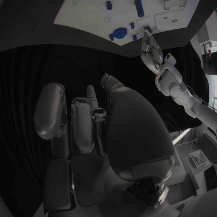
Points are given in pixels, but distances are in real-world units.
Between the spot at [153, 88] and the spot at [98, 40], the distance is thirty-five inches.
Of the spot at [72, 19] and the spot at [100, 33], the one in front from the camera's view is the spot at [72, 19].
Measured point to point, the spot at [72, 19] and the spot at [136, 70] are thirty-six inches apart.
Judging by eye, the spot at [153, 88] is thirty-seven inches from the camera.
Seen from the camera, the spot at [80, 14] lies at a depth of six inches.
Comparing how far the spot at [98, 40] and the spot at [183, 116] are from the camera, the nearer is the spot at [98, 40].
The straight-line distance between the spot at [80, 14] and the spot at [183, 116] is sixty-three inches.
